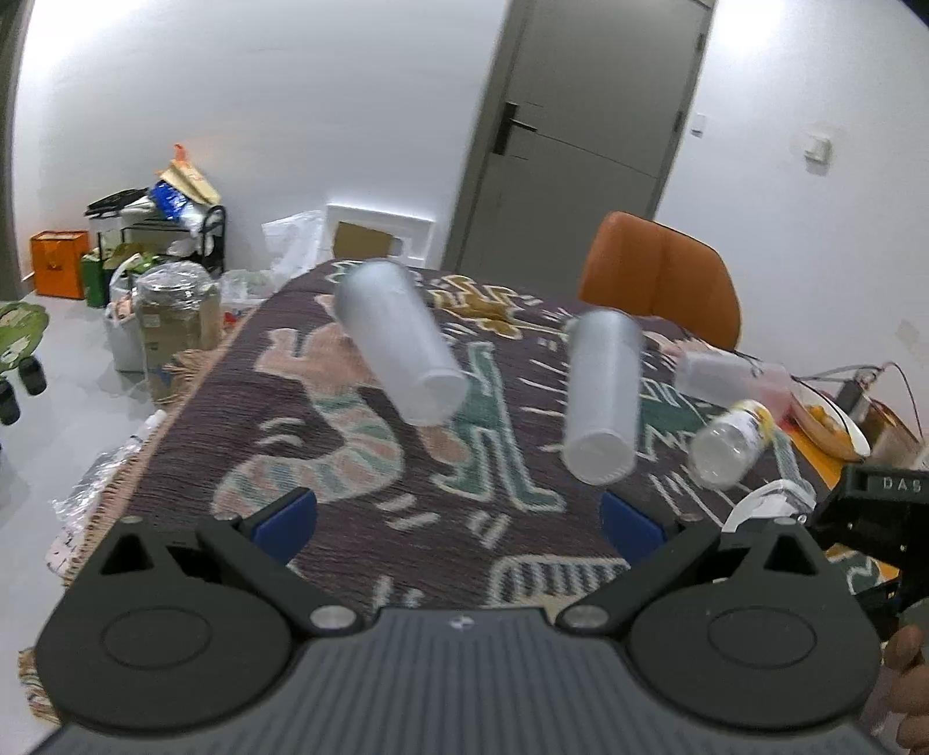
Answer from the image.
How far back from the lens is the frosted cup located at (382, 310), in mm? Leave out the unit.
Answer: 345
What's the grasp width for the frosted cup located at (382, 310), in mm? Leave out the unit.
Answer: 65
